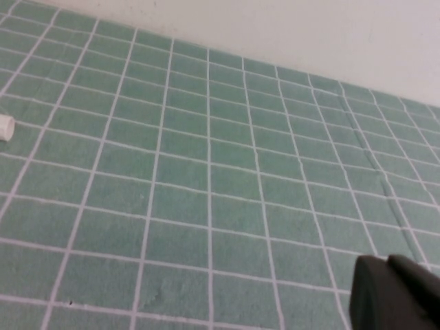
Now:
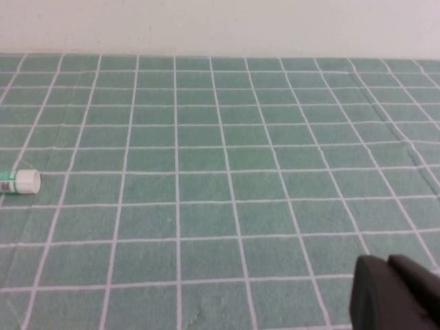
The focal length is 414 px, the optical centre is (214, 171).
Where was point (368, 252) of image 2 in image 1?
[330, 267]
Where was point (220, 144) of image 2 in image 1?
[205, 134]
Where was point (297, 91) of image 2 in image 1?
[286, 101]
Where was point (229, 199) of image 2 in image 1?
[206, 189]
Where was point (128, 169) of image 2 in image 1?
[108, 138]
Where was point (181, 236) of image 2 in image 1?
[152, 215]
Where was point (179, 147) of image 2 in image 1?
[163, 128]
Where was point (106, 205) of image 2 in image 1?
[79, 169]
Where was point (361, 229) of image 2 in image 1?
[327, 245]
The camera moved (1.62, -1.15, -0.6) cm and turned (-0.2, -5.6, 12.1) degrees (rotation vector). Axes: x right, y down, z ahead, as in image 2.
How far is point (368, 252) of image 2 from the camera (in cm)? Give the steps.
In image 1: (330, 267)
Lens distortion: small
With the camera's turn undone = (330, 267) rotated by (0.2, 5.6, -12.1) degrees = (393, 237)
Disparity in x = 393 - 368 = 25 px
Pixels from centre = 393 - 214 = 179 px
Depth = (focal length * move right - pixels from centre * move ahead) / disparity = (414 * 1.62 - 179 * (-0.6)) / 25 = (670.68 - (-107.4)) / 25 = 778.08 / 25 = 31.1 cm
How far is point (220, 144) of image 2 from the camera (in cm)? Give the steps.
In image 1: (205, 134)
Lens distortion: small
With the camera's turn undone = (205, 134) rotated by (0.2, 5.6, -12.1) degrees = (237, 131)
Disparity in x = 237 - 220 = 17 px
Pixels from centre = 237 - 214 = 23 px
Depth = (focal length * move right - pixels from centre * move ahead) / disparity = (414 * 1.62 - 23 * (-0.6)) / 17 = (670.68 - (-13.8)) / 17 = 684.48 / 17 = 40.3 cm
